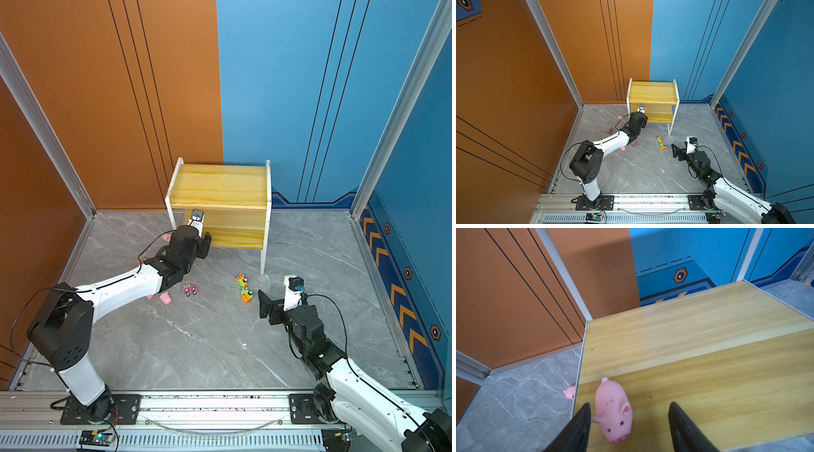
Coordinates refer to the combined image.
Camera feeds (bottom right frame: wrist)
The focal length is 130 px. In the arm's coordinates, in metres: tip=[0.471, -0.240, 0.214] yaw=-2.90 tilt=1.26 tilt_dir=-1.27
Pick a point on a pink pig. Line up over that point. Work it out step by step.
Pink pig: pixel (613, 412)
Going straight down, the gripper lands at: (632, 416)
Error right in the image ≈ -0.014 m
Error up in the image ≈ 0.001 m
Image right, in the arm's axes = (cos(yaw), sin(yaw)) = (cos(-2.90), sin(-2.90)) = (-0.971, -0.239)
Image up, in the arm's axes = (-sin(yaw), cos(yaw)) = (0.239, -0.971)
Move = error right * image right + error up * image up = -0.014 * (-0.971, -0.239) + 0.001 * (0.239, -0.971) = (0.014, 0.002) m
Target = tip + move = (0.471, -0.240) + (0.014, 0.002) = (0.485, -0.238) m
Distance to move = sqrt(0.014^2 + 0.002^2) = 0.014 m
Lined up before moving (within 0.02 m)? 0.014 < 0.02, so yes
